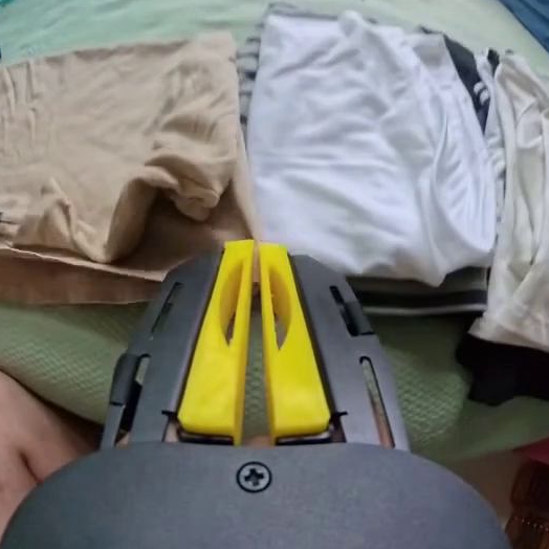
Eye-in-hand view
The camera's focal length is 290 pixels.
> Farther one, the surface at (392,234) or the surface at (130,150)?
For the surface at (392,234) versus the surface at (130,150), the deeper object is the surface at (130,150).
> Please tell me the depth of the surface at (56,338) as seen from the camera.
The surface at (56,338) lies at roughly 190 mm from the camera.
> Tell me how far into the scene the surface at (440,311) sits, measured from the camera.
The distance from the camera to the surface at (440,311) comes out to 173 mm.
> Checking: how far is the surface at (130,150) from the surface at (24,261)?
The Euclidean distance from the surface at (130,150) to the surface at (24,261) measures 143 mm.
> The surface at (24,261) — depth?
The z-distance from the camera to the surface at (24,261) is 197 mm.
